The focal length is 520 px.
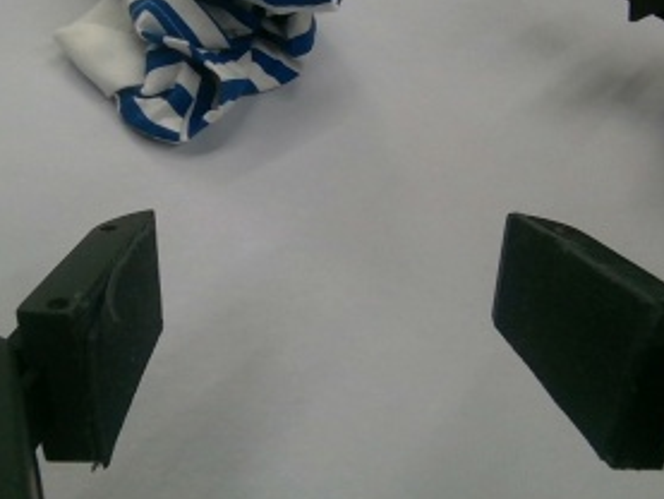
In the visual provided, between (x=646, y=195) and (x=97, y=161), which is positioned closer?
(x=97, y=161)

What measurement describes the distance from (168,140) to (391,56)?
160 millimetres

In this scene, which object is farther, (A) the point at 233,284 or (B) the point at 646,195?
(B) the point at 646,195

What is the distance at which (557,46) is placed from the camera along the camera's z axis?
15.31 inches

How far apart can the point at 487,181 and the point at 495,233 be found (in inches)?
1.37

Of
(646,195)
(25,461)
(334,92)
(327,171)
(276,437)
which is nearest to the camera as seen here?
(25,461)

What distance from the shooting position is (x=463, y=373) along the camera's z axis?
19.0 cm

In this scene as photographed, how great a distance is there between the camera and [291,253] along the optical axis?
19.4cm

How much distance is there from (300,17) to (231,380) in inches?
6.62

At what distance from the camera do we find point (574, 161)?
0.30 meters

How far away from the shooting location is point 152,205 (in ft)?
0.60

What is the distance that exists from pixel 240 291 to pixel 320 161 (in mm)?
79

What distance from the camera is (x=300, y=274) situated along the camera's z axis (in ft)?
0.62

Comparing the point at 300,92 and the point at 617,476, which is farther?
the point at 300,92

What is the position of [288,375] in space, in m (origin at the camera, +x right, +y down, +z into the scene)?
(-0.014, 0.040, 0.165)

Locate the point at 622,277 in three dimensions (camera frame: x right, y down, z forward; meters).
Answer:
(0.042, 0.004, 0.081)

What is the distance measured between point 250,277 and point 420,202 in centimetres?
9.3

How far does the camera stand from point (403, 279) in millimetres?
206

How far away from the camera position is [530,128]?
30.9 cm

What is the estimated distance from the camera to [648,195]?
30.8 centimetres

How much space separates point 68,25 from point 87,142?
0.252 feet

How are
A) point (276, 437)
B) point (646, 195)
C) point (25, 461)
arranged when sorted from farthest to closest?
1. point (646, 195)
2. point (276, 437)
3. point (25, 461)

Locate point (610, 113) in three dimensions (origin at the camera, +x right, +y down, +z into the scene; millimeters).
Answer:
(177, -87, 352)
